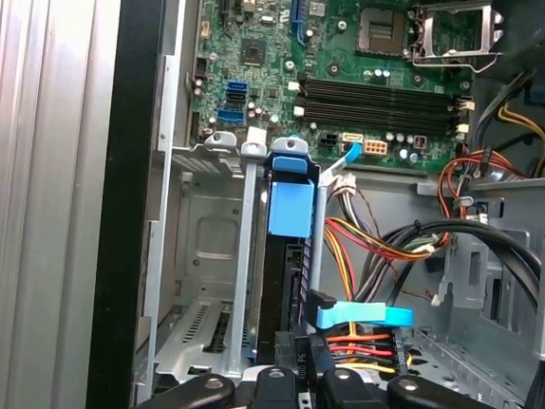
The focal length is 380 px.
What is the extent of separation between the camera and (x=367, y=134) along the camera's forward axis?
33.2 centimetres

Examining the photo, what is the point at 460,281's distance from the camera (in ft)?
0.96

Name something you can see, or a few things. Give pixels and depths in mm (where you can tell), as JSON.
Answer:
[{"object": "disk", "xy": [288, 208], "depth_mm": 187}, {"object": "cables", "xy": [366, 245]}]

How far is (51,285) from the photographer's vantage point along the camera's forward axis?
0.34 metres

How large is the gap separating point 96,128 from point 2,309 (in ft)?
0.60

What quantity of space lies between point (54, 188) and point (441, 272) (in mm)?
365

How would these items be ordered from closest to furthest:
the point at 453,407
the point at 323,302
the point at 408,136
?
the point at 453,407 < the point at 323,302 < the point at 408,136

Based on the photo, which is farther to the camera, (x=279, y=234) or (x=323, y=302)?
(x=279, y=234)

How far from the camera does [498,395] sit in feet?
0.72

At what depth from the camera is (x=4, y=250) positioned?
337 mm

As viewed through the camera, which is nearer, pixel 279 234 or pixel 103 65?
pixel 279 234

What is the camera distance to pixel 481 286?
0.29 m

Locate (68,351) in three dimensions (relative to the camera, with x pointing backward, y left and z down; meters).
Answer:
(-0.338, 0.185, 0.133)

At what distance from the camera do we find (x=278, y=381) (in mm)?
110

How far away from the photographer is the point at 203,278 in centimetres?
33.9

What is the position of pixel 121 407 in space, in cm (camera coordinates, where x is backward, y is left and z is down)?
(-16.7, 6.8, 9.1)

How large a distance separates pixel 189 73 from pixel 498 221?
27.3cm

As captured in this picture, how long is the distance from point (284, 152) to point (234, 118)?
152 mm
